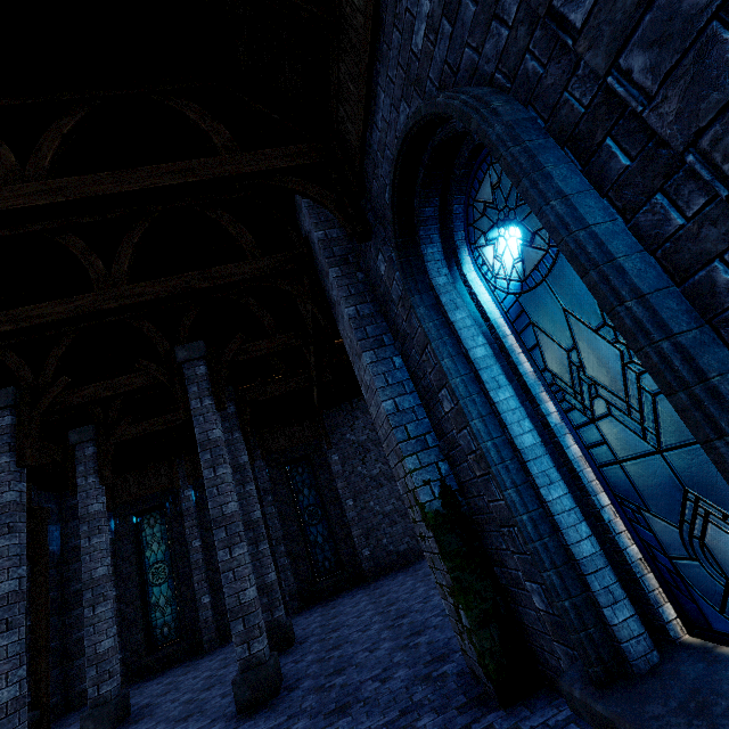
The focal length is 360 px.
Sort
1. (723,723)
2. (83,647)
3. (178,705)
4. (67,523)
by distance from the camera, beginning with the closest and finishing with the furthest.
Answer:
(723,723) → (178,705) → (83,647) → (67,523)

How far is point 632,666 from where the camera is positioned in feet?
7.75

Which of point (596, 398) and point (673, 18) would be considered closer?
point (673, 18)

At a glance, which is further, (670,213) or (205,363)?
(205,363)

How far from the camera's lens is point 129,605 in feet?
43.1

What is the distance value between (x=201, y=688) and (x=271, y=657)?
11.9 feet

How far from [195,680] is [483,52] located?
1345 cm

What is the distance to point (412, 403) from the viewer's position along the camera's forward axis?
4.90 meters

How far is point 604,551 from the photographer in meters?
2.73

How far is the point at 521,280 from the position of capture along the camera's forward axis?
3006 mm

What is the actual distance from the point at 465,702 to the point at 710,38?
18.2 ft

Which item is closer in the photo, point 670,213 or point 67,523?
point 670,213

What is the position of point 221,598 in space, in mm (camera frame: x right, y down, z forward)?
(-5285, 8654, 13477)

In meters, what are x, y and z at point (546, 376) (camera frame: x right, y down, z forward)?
(1.51, 0.10, 3.04)

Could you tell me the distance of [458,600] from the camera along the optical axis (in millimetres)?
4086

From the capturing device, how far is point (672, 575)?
2420 millimetres

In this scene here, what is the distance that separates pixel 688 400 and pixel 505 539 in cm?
285

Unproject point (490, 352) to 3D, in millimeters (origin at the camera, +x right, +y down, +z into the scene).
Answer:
(1118, -106, 3238)

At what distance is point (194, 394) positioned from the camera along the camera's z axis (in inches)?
331

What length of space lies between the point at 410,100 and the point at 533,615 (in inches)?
193

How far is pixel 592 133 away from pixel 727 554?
238cm

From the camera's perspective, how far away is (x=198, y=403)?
833 cm

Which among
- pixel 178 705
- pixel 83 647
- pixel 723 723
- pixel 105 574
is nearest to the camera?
pixel 723 723
